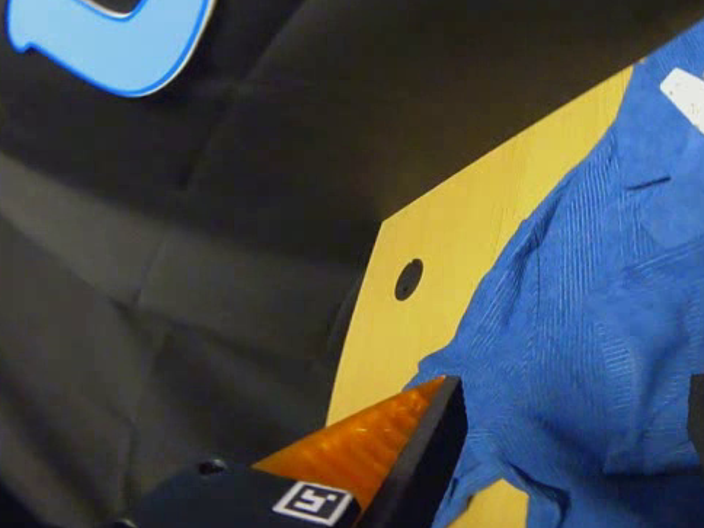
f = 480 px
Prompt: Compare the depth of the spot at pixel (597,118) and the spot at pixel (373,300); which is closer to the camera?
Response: The spot at pixel (597,118).

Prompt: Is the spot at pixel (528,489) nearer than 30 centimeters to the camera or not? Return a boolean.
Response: True

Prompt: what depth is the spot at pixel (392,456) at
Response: Roughly 11.0 centimeters.

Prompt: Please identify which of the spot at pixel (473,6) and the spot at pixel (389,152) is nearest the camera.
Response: The spot at pixel (473,6).

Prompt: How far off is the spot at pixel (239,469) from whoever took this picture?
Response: Roughly 9.6 centimeters.

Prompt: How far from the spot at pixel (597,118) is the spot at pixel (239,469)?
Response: Roughly 37.5 centimeters.

